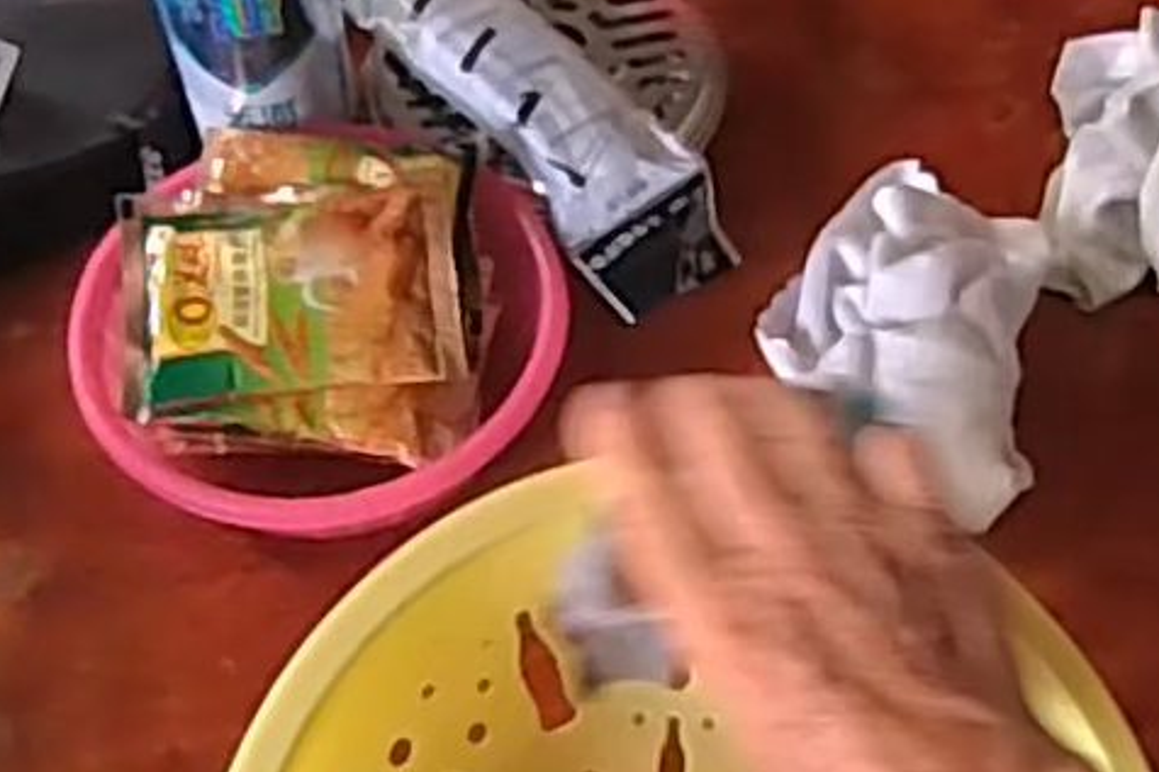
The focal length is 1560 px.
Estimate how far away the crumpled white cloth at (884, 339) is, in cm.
57.0
